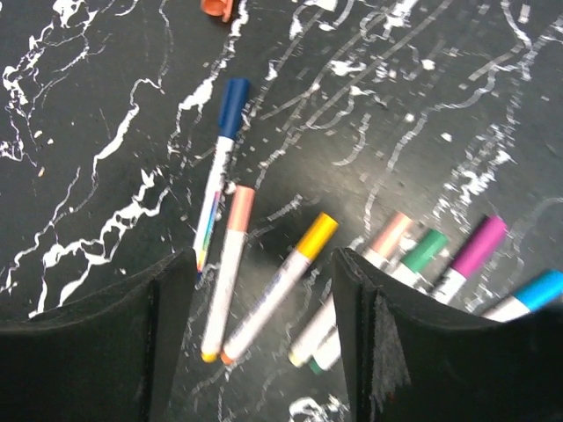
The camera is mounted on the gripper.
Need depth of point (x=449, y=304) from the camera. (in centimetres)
22.5 centimetres.

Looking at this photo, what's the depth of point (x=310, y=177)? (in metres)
0.234 metres.

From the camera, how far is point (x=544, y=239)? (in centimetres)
21.8 centimetres.

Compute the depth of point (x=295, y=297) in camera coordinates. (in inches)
9.3 inches.

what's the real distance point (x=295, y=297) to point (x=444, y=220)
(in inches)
4.4 inches.

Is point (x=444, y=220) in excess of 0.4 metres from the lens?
Nope.

